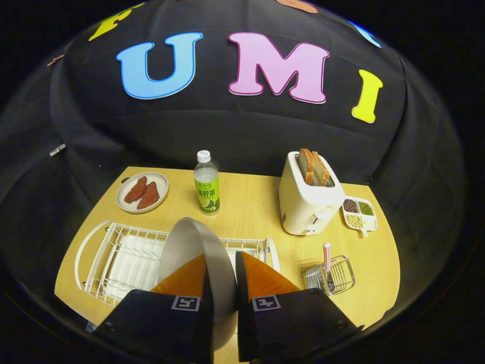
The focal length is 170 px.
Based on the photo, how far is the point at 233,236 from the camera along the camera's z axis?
1.359ft

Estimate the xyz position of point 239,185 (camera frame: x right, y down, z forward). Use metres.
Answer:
(-0.011, 0.015, 0.574)

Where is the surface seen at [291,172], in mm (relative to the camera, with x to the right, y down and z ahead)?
(124, -28, 409)

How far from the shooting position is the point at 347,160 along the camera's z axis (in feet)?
2.205

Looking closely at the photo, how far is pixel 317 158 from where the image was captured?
1.343 feet

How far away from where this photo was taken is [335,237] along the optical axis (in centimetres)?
41.2

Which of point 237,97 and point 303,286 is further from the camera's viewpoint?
point 237,97

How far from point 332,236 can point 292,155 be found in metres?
0.299

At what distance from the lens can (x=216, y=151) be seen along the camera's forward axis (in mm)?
626

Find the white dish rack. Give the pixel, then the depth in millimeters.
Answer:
[122,258], 304 millimeters

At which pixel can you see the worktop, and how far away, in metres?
[253, 207], 0.499 metres

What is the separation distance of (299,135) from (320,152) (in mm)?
138

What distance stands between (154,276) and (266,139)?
2.009 feet

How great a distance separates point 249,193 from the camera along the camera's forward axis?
1.791 feet

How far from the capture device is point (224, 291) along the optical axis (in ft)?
0.270

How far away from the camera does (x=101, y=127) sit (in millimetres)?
492

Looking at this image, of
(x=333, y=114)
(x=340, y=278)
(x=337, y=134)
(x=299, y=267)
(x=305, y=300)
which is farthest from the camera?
(x=337, y=134)

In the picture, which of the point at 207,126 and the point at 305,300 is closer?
the point at 305,300

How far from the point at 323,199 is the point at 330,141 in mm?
413

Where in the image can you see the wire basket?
[335, 275]
